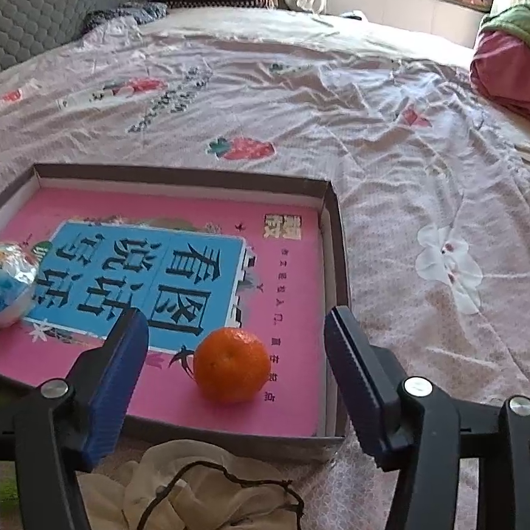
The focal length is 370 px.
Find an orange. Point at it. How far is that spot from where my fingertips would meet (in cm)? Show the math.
Where the fingertips would meet: pixel (242, 321), depth ≈ 12.9 cm
Orange: pixel (230, 367), depth ≈ 17.0 cm
Ahead = object depth − fingertip depth = 17.0 − 12.9 = 4.1 cm
Right of the fingertips ≈ -0.5 cm
Down from the fingertips ≈ 3.5 cm
Straight-line distance = √(ahead² + right² + down²) = √(4.1² + (-0.5)² + 3.5²) = 5.4 cm
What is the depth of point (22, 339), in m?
0.209
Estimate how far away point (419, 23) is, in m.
2.253
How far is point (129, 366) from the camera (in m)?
0.096
